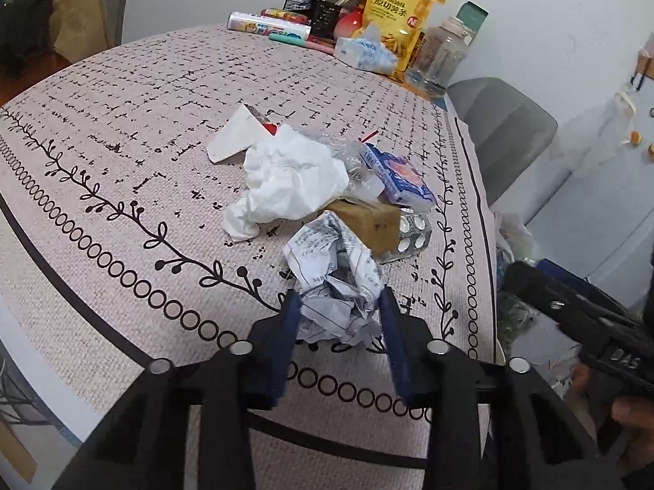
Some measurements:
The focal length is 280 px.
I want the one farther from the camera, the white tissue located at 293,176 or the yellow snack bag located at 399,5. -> the yellow snack bag
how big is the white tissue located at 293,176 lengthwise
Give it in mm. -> approx. 78mm
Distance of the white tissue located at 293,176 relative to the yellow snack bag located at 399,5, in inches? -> approx. 30.0in
